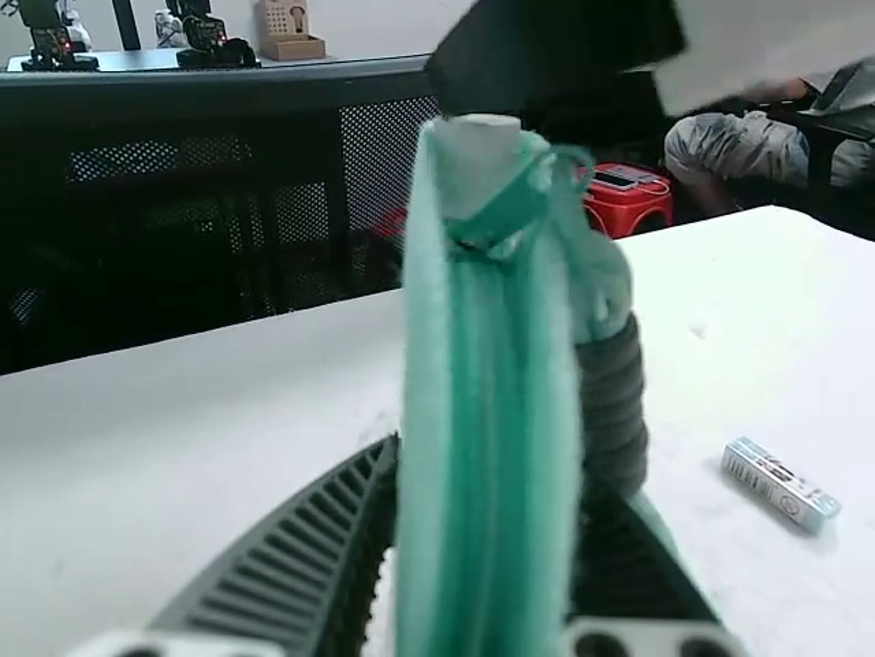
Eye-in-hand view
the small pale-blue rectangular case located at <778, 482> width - 21 mm.
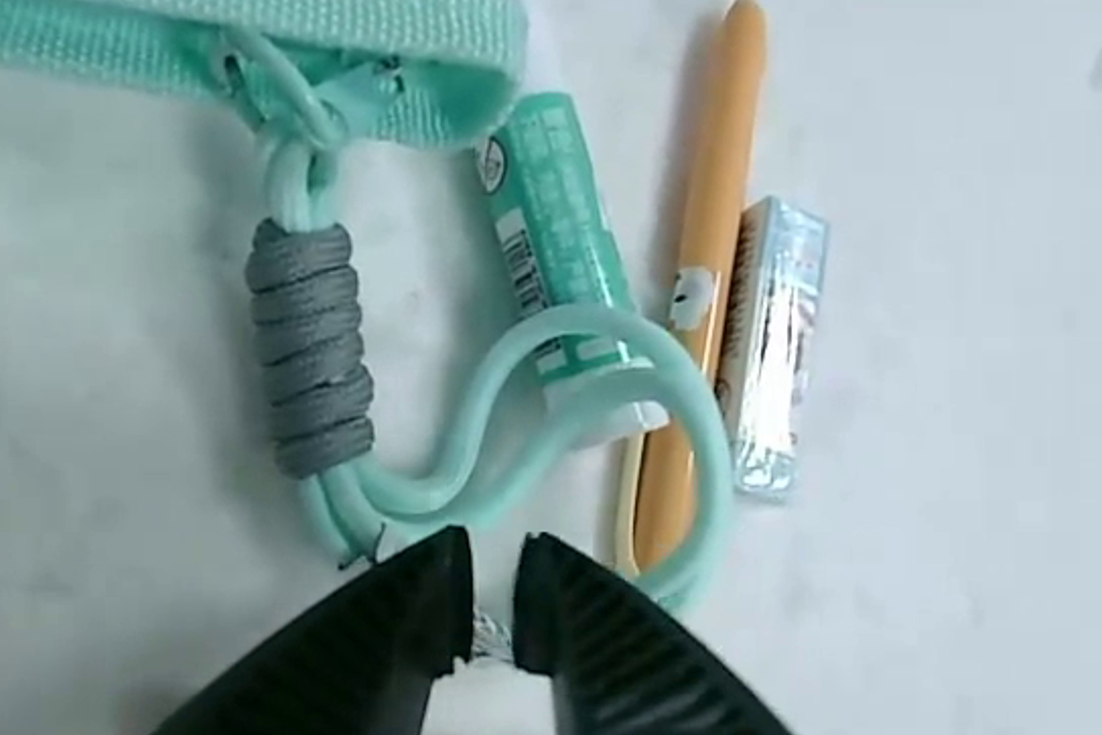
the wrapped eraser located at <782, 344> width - 16 mm.
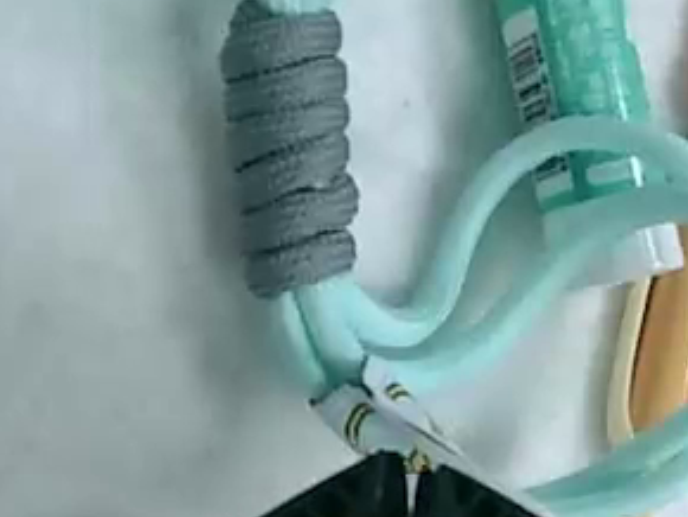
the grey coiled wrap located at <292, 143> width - 15 mm.
